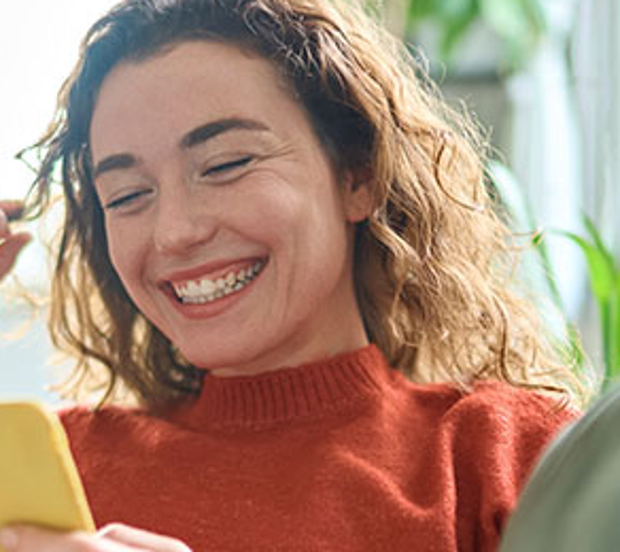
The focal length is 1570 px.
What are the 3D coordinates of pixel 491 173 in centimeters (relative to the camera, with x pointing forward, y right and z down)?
(191, 22, -12)

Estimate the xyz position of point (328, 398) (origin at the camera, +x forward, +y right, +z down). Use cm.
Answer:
(130, 1, 10)

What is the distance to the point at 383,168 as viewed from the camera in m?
1.38

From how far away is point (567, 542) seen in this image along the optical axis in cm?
73

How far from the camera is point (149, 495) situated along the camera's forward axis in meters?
1.25

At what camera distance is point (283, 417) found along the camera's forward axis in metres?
1.30

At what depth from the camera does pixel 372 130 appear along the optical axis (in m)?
1.40

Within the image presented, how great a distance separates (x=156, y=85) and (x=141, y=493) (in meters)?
0.33

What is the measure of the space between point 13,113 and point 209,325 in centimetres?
357

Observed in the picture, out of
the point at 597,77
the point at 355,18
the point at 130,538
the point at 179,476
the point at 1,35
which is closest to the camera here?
the point at 130,538

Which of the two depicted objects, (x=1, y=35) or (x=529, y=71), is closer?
(x=529, y=71)

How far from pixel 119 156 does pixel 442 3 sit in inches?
60.8

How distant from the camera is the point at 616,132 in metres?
3.02

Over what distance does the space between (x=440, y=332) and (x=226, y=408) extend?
0.22m

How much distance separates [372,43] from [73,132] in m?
0.29

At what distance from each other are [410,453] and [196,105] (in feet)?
1.09

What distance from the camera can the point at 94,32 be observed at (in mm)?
1382

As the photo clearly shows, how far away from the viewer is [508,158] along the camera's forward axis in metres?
3.36

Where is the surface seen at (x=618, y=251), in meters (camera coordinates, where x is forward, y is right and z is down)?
(2.90, 0.56, -0.04)

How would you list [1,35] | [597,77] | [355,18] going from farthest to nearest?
[1,35] > [597,77] > [355,18]

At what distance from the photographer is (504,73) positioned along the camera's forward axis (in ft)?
11.1

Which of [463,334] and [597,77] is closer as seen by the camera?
[463,334]

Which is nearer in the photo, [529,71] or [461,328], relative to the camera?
[461,328]
